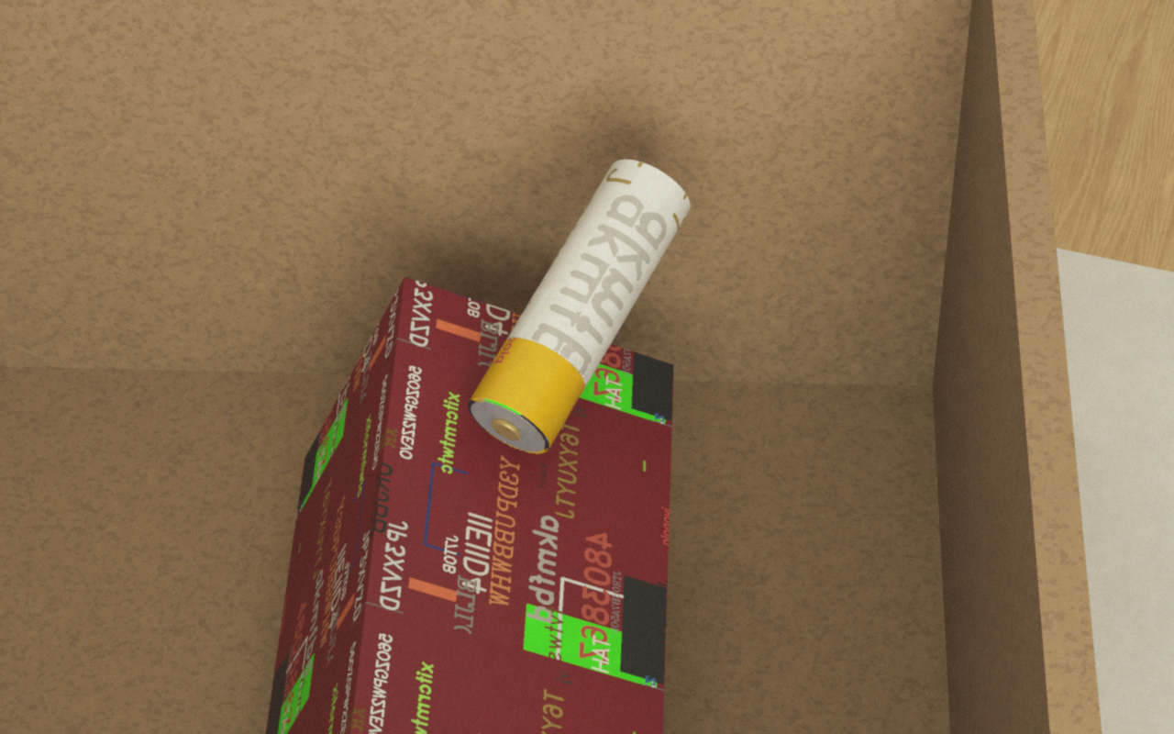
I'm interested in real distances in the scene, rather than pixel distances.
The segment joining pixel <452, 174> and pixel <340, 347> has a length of 7.2 cm.
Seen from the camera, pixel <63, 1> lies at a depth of 72.2 cm.
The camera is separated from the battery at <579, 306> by 67.7 cm.
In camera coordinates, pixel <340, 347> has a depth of 80.7 cm.
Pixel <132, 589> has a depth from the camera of 76.3 cm.
